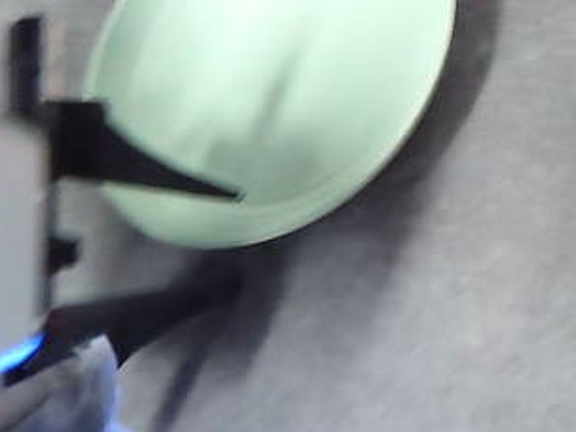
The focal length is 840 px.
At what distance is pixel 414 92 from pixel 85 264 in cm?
19.2

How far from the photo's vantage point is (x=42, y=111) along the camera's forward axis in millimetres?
320

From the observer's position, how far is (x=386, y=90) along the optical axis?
0.378 m

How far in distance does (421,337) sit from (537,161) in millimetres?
85

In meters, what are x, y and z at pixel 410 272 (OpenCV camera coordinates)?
(0.050, 0.023, 0.344)

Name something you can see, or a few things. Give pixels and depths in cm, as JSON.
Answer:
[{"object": "plate", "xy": [287, 21], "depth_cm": 42.9}]

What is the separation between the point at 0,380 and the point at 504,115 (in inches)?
8.35

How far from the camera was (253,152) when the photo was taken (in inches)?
16.15

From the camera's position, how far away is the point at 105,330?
0.338 m

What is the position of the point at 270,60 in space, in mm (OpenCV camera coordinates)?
(-9, -78, 425)

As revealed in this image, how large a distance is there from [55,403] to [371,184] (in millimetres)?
266

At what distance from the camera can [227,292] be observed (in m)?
0.387

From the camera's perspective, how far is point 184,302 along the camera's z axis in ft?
1.211

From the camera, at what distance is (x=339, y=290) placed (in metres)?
0.360

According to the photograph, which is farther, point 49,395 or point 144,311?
point 144,311

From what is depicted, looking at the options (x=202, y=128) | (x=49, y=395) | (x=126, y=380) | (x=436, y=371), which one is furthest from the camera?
(x=202, y=128)

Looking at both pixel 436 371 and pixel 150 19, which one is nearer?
pixel 436 371

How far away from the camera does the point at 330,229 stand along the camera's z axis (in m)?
0.373
